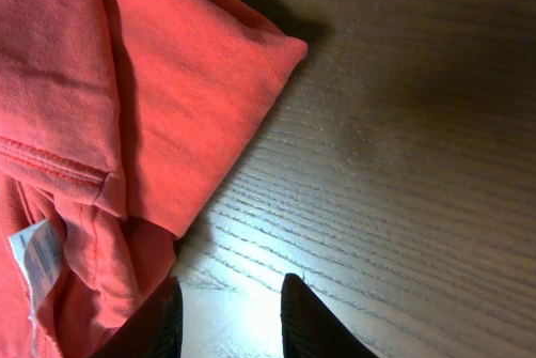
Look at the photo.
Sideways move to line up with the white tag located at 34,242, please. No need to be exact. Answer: 9 centimetres left
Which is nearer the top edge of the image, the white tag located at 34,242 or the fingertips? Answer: the white tag located at 34,242
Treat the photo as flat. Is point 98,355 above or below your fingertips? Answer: below
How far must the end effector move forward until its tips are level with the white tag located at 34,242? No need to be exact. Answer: 6 centimetres
